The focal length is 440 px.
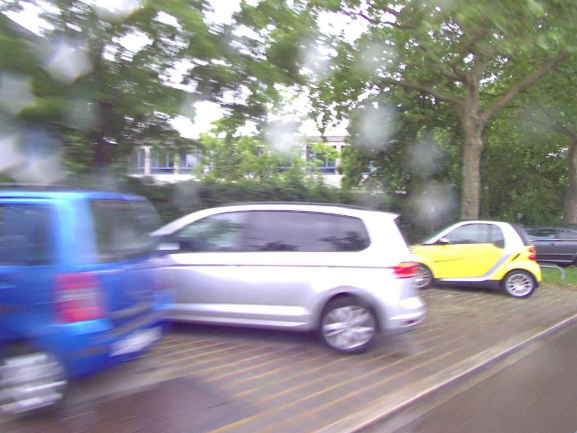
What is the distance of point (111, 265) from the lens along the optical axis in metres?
3.18

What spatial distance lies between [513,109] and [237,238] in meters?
23.6

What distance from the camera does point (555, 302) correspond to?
8.98 metres

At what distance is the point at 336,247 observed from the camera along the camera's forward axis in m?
5.10

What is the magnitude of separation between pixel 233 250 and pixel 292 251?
688 millimetres

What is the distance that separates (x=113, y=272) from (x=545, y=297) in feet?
29.4

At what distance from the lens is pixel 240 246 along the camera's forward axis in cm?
509

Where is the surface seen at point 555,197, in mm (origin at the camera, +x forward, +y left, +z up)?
(34502, -18966, 1264)

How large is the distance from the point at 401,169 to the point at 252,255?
1514 cm

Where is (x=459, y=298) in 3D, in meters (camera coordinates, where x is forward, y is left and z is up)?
(8.87, -3.22, -1.50)

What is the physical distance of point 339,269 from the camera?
501 centimetres

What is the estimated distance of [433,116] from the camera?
18965 millimetres

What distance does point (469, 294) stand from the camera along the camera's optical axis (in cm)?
927

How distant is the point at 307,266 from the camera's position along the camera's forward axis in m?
4.98

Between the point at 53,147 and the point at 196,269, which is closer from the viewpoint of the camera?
the point at 196,269

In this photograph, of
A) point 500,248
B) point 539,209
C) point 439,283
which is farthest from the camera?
point 539,209

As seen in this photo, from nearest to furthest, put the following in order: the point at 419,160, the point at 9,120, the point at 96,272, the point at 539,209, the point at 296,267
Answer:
1. the point at 96,272
2. the point at 296,267
3. the point at 9,120
4. the point at 419,160
5. the point at 539,209

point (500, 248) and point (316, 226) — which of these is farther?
point (500, 248)

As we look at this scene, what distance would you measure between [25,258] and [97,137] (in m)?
6.34

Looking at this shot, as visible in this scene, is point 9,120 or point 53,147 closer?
point 9,120

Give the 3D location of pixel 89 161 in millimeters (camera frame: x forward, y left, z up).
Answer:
(9953, 4729, 1269)

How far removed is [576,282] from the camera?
1130 centimetres

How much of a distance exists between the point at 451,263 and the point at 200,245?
624cm
